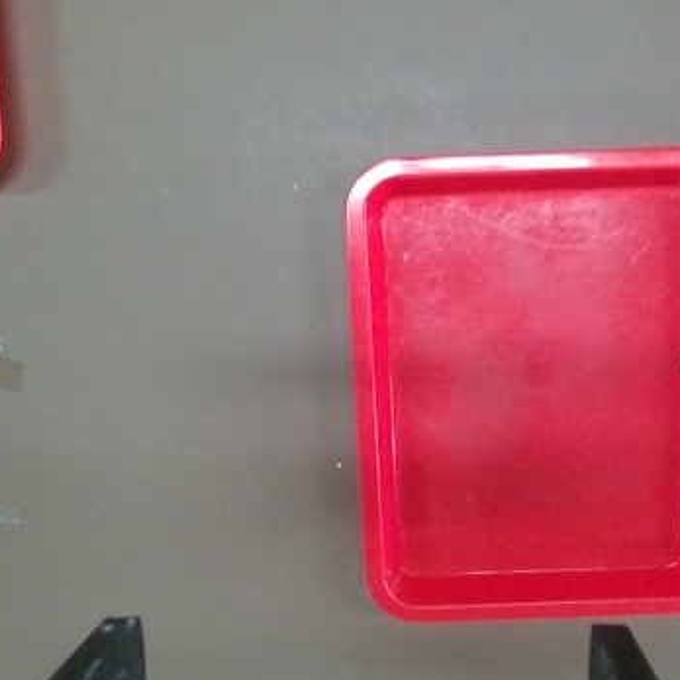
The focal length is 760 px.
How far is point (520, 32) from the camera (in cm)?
51.3
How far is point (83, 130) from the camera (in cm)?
52.9
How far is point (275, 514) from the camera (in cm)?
57.8
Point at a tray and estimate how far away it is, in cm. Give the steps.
Pixel: (543, 300)
Endpoints: (541, 155), (559, 613)
Apparent size = √((559 − 541)² + (613 − 155)²) = 458 px
Real size ≈ 32.7 cm
Depth = focal length × real size ÷ apparent size = 760 × 32.7 ÷ 458 = 54.3 cm
